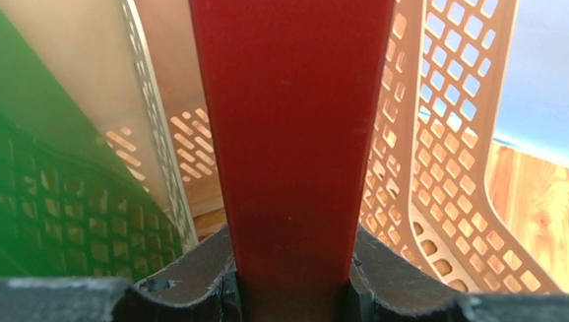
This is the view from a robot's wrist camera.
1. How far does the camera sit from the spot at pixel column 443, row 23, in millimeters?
358
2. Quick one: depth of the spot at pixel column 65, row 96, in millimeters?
270
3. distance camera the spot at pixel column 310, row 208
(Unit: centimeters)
7.0
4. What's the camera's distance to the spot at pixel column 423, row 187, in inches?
17.0
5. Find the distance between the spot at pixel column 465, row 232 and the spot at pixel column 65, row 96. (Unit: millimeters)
349
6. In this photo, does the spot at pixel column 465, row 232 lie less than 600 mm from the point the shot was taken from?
yes
